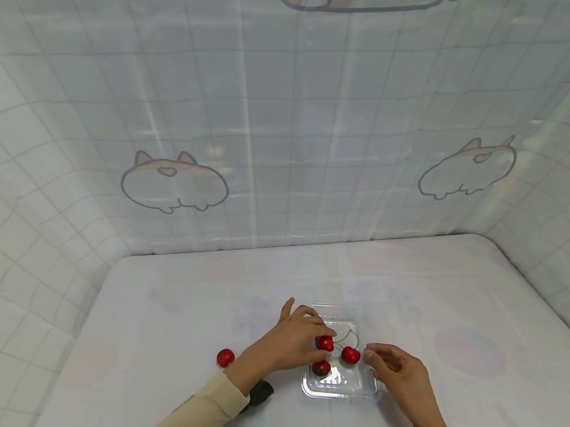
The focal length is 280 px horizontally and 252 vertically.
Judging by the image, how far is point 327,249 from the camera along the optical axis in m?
0.726

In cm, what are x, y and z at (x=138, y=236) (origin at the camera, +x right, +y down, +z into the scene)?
(-36.5, 6.3, 67.7)

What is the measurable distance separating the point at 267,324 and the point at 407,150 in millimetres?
475

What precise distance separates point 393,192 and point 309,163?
8.64 inches

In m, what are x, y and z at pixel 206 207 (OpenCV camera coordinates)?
(-0.172, -0.015, 0.602)

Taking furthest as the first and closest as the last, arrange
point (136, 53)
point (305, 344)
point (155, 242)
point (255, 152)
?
point (155, 242)
point (255, 152)
point (305, 344)
point (136, 53)

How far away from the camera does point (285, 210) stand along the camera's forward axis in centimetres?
63.5

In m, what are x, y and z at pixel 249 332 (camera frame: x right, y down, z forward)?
(-0.073, 0.269, 0.563)

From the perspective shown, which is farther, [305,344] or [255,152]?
[255,152]

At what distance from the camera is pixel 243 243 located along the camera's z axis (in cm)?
73.5

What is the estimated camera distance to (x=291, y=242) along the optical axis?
0.743 m

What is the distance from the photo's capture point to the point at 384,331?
1.831ft

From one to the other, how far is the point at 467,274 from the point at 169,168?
71.1 cm

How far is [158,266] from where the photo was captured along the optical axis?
70.3 centimetres

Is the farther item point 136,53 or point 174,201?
point 174,201

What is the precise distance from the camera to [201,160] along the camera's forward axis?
507mm

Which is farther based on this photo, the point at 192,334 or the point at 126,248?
the point at 126,248

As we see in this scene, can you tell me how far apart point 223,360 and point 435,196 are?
0.588 metres

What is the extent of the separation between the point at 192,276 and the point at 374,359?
449mm

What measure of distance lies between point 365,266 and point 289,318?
0.913 ft

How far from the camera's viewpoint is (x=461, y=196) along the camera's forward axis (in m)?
0.652

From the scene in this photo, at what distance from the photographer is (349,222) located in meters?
0.693

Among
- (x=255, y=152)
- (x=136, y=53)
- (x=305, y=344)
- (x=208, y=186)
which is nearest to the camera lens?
(x=136, y=53)
